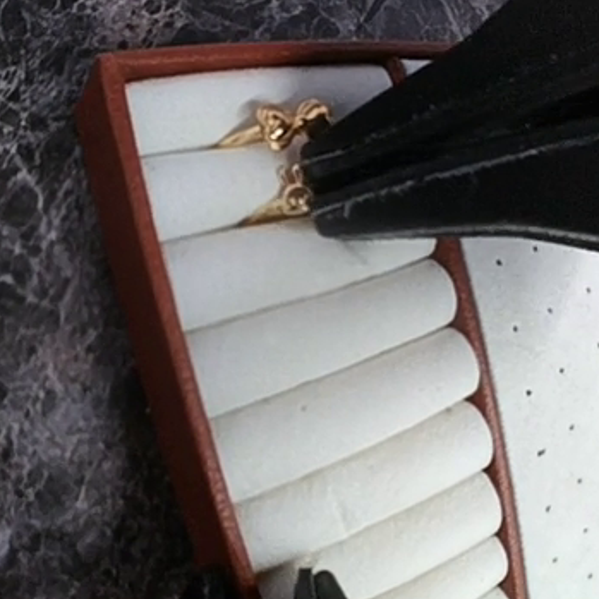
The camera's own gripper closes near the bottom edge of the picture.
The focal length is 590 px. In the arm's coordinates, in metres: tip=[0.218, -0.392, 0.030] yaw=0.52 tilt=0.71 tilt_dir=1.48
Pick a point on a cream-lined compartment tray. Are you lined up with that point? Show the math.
Cream-lined compartment tray: at (474, 428)
Spot straight below the gripper: (262, 596)
Gap right in the image ≈ 0.042 m
Gap up in the image ≈ 0.027 m
Image right, in the arm's axes = (cos(yaw), sin(yaw)) = (cos(0.52), sin(0.52)) = (0.868, 0.497)
Image up, in the arm's axes = (-sin(yaw), cos(yaw)) = (-0.497, 0.868)
Move = gap right × image right + gap up × image up = 0.042 × (0.868, 0.497) + 0.027 × (-0.497, 0.868) = (0.023, 0.044) m
Goal = tip + move = (0.218, -0.392) + (0.023, 0.044) = (0.241, -0.348) m
Distance to move = √(0.023² + 0.044²) = 0.050 m
Lined up (within 0.02 m)? 0.050 ≥ 0.02, so no
